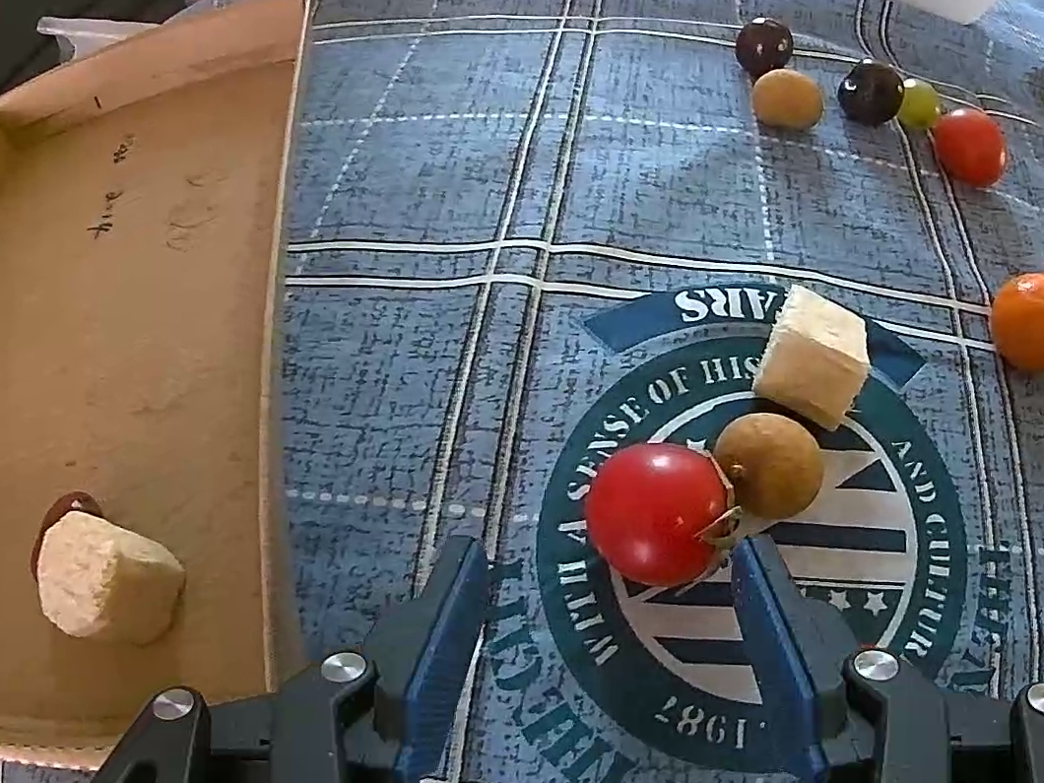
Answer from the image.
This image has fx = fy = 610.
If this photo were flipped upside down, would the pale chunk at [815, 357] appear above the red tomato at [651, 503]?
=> no
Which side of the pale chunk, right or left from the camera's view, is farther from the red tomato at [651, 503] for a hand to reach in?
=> right
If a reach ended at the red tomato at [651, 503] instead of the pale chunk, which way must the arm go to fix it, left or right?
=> right
